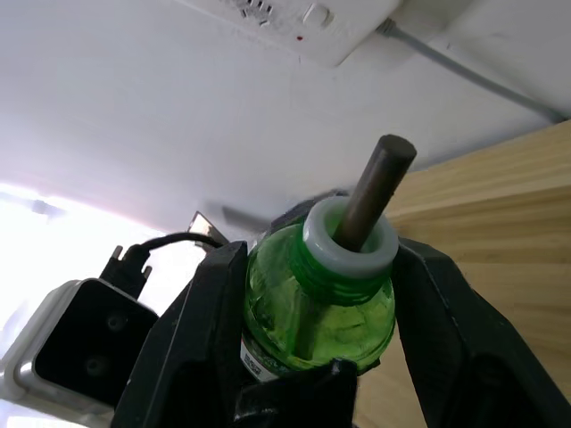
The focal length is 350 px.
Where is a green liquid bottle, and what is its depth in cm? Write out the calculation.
Position in the image: (319, 303)
Endpoints: (246, 287), (392, 292)
Size in pixels = √((392 - 246)² + (292 - 287)²) = 146 px
Real size ≈ 3.7 cm
Depth = focal length × real size / size in pixels = 350 × 3.7 / 146 = 8.9 cm
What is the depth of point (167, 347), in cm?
6.3
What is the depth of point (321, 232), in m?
0.075
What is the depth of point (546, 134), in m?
0.256
